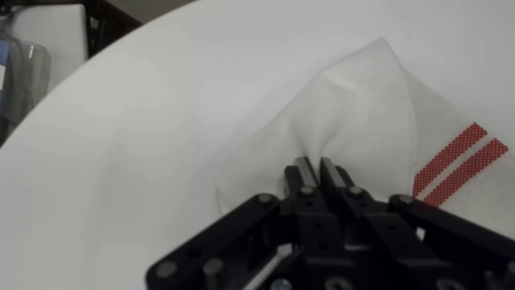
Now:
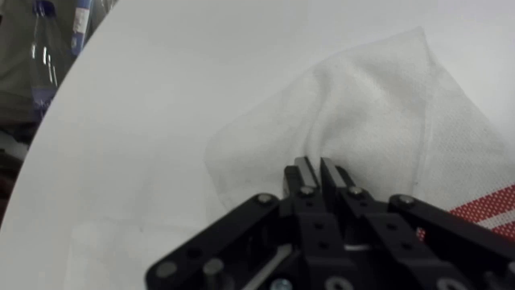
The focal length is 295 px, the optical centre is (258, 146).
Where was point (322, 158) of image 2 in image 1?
moved
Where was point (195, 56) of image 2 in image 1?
[101, 179]
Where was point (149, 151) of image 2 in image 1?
[60, 259]
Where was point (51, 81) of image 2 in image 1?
out of view
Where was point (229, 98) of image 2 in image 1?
[131, 223]
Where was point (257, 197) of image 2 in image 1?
on the gripper
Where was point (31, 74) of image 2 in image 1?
out of view
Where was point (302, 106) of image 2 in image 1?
hidden
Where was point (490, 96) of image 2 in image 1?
hidden
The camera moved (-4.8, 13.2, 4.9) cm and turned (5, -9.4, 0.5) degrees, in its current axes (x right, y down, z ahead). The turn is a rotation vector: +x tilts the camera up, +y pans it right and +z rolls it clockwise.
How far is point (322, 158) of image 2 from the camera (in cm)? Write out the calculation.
Same point in image 1: it moved, so can't triangulate
Depth ≈ 16.9 cm
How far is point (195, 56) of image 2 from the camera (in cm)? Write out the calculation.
Same point in image 1: (101, 179)
Lens distortion: small
Without the rotation = (101, 179) rotated by (-5, 9.4, -0.5) degrees = (157, 203)
Disparity in y = 203 − 56 = 147 px
Pixels from centre = 203 − 146 = 57 px
Depth = (focal length × move down − pixels from centre × move ahead) ÷ disparity = (295 × 13.2 − 57 × 4.9) ÷ 147 = (3894 − 279.3) ÷ 147 = 3614.7 ÷ 147 = 24.6 cm
